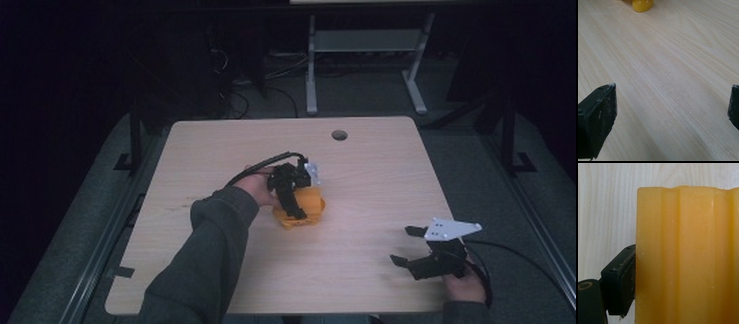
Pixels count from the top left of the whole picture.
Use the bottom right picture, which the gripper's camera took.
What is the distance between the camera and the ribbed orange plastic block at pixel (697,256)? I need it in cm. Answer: around 7.3 cm
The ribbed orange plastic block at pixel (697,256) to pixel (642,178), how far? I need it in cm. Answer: around 14.0 cm
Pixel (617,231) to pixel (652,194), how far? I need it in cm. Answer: around 11.2 cm
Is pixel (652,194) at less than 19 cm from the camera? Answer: yes
